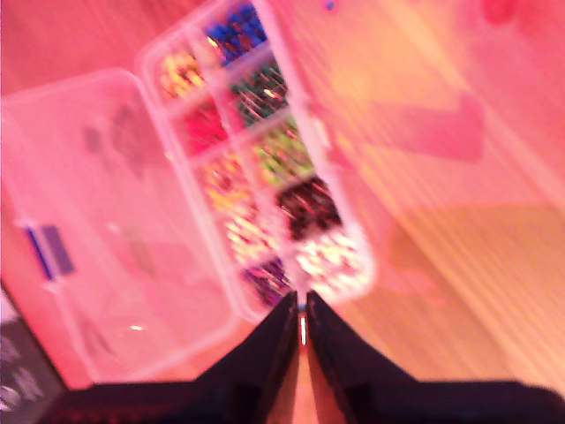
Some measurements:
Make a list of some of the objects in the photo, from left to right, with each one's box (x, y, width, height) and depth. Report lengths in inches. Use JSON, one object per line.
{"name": "clear plastic compartment box", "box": [3, 1, 373, 381], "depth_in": 8.0}
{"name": "blue bead", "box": [212, 25, 15, 17], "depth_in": 6.5}
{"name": "blue bead", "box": [242, 23, 13, 13], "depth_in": 6.3}

